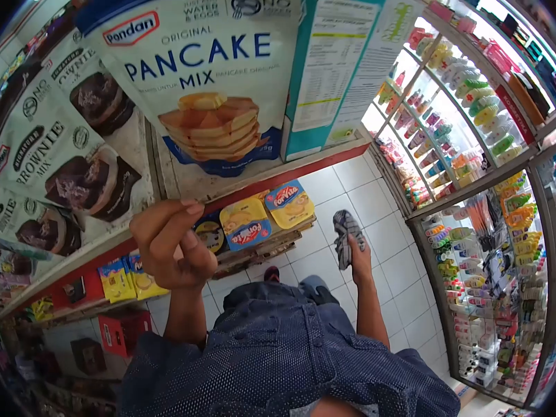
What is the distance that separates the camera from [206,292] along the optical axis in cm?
137.8

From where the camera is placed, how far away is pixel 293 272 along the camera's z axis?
4.533 feet

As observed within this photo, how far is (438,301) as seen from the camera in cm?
124.7

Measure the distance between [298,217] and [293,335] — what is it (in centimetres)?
34.1

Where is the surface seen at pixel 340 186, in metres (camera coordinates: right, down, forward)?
(0.456, -0.162, 1.515)

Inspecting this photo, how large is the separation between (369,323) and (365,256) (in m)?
0.190

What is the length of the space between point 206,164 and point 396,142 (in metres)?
1.628

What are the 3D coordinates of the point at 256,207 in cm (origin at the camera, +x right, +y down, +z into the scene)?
(-5.1, -0.1, 51.2)

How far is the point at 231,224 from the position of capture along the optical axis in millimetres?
505

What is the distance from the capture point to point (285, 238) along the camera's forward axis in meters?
0.980

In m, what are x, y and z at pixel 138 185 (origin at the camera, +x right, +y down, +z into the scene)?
(-0.156, -0.026, 0.200)

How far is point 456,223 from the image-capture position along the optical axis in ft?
4.396

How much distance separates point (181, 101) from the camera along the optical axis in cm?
11.2

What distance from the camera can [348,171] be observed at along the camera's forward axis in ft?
5.057

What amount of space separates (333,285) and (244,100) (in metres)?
1.320

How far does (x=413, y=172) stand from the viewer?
1.331 meters

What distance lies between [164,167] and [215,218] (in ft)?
1.125
